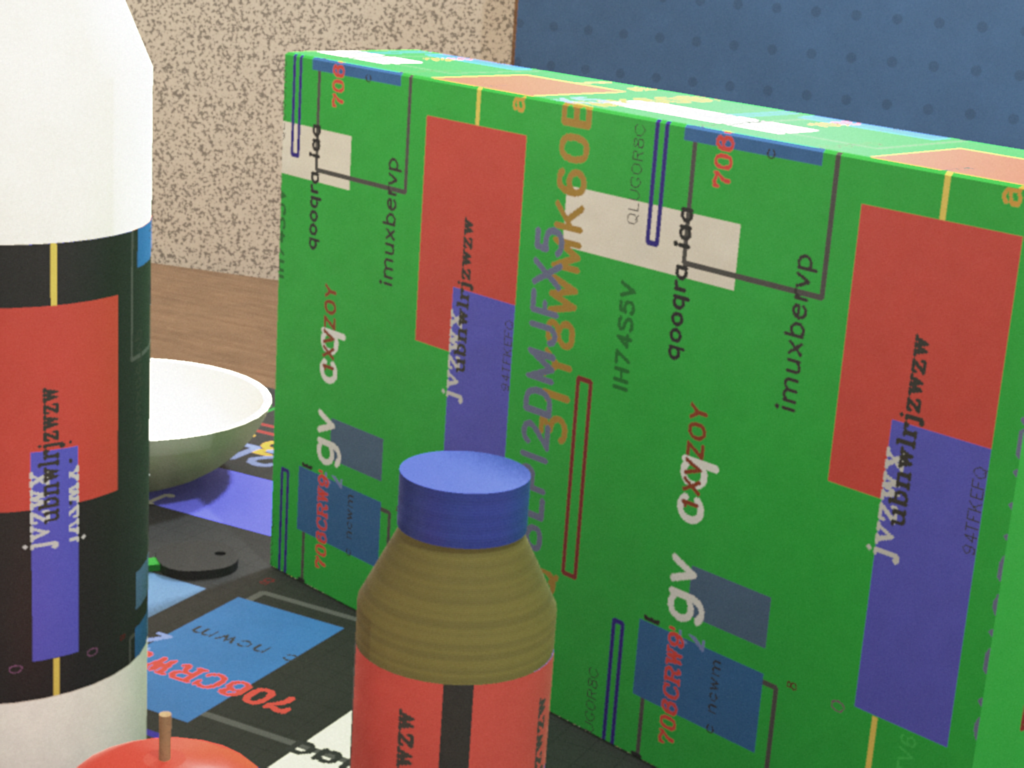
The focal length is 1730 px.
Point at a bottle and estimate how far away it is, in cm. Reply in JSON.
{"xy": [455, 625], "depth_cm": 38.1}
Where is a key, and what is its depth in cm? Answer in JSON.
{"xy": [194, 560], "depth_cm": 59.5}
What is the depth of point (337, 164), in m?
0.543
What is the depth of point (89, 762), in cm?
36.0
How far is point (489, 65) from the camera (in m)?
0.555
